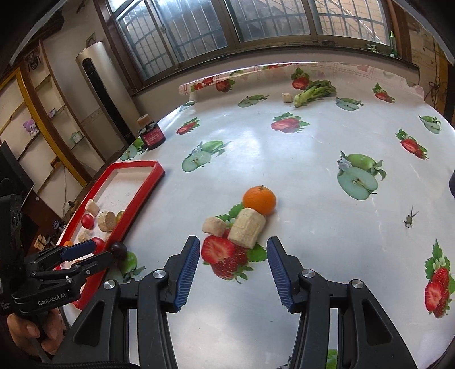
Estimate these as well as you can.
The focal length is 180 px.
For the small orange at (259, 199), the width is 3 centimetres.
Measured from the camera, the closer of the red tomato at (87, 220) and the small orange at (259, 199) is the small orange.
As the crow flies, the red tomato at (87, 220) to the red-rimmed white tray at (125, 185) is 12 centimetres.
